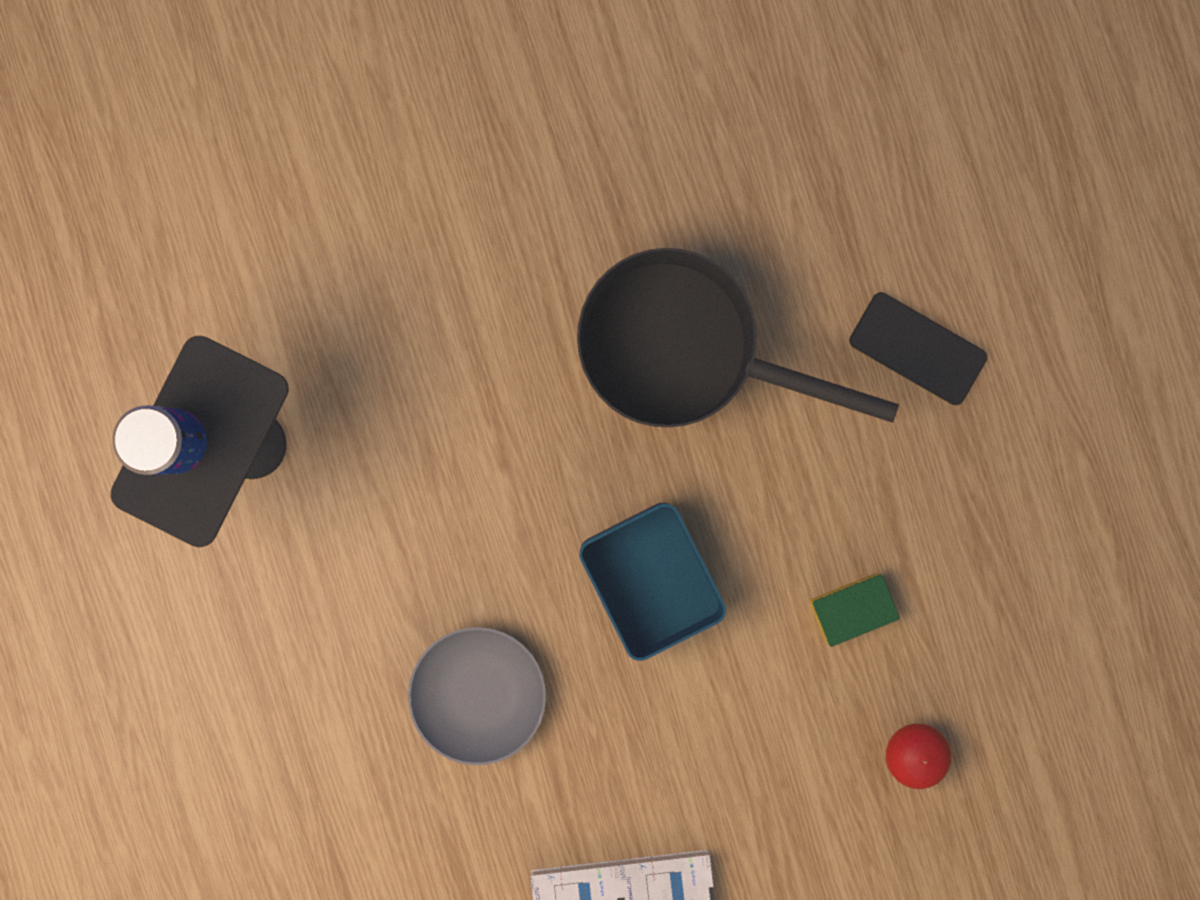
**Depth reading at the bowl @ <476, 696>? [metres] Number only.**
2.16

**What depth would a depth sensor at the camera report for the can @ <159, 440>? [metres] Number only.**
1.76

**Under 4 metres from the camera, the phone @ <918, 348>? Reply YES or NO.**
YES

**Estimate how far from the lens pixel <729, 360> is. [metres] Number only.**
2.16

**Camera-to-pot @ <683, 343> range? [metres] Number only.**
2.16

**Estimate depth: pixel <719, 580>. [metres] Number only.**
2.17

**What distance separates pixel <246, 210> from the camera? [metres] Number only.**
2.17

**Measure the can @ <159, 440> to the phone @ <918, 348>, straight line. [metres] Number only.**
0.89

